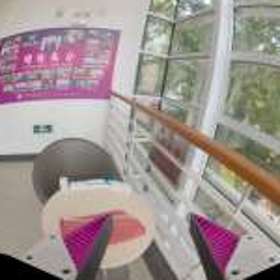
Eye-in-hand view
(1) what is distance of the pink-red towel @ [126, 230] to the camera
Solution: 66 cm
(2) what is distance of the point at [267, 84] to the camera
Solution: 113 cm
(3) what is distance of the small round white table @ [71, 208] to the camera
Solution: 76 cm
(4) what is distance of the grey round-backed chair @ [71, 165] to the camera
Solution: 149 cm
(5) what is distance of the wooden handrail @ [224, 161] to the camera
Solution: 53 cm
